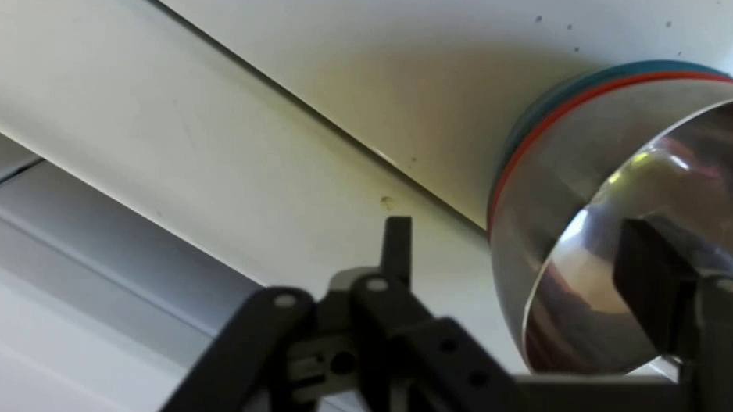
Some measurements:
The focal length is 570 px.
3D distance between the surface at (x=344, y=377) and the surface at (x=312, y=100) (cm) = 15.9
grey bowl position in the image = (x=541, y=209)
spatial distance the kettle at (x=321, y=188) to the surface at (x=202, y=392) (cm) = No kettle in view
